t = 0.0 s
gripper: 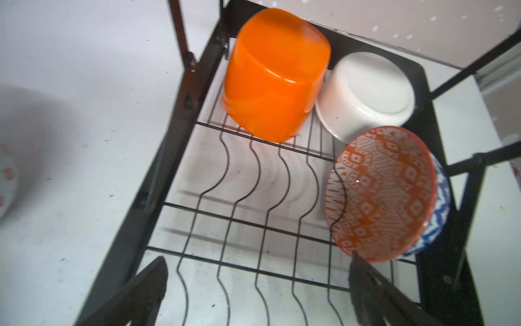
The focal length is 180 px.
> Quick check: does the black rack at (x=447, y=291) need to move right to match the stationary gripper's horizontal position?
No.
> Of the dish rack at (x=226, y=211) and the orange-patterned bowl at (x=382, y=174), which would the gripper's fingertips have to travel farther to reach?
The orange-patterned bowl.
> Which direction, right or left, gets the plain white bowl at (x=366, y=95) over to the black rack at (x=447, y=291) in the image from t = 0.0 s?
Right.
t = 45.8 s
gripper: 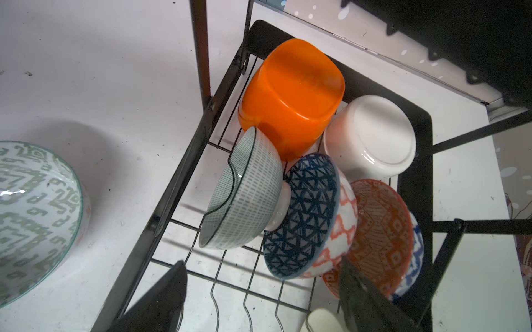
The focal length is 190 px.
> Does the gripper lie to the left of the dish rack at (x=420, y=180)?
Yes.
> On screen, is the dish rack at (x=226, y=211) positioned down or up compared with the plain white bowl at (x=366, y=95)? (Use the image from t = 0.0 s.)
Down.
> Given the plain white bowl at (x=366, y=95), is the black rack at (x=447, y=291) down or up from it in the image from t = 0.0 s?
Down.
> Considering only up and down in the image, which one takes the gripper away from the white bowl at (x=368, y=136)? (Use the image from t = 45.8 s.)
Down.
